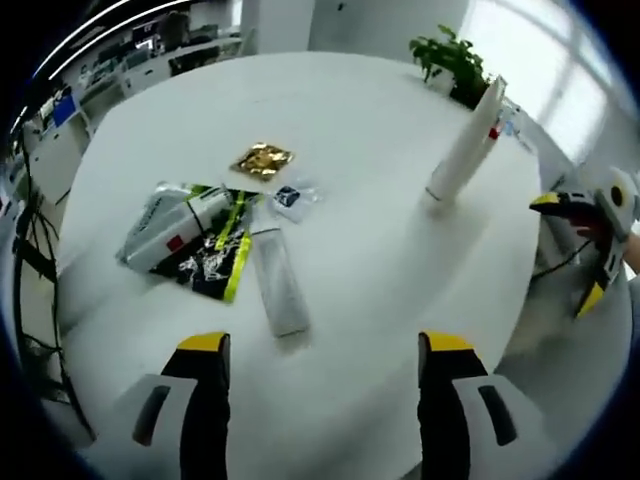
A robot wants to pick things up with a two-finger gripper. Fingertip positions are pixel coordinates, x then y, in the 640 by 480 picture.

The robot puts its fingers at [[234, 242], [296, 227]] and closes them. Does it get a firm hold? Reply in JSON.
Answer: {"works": true}

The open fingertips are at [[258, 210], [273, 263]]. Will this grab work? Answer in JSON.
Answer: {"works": false, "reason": "too_narrow"}

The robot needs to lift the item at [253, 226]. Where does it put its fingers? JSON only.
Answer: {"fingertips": [[245, 267], [297, 255]]}

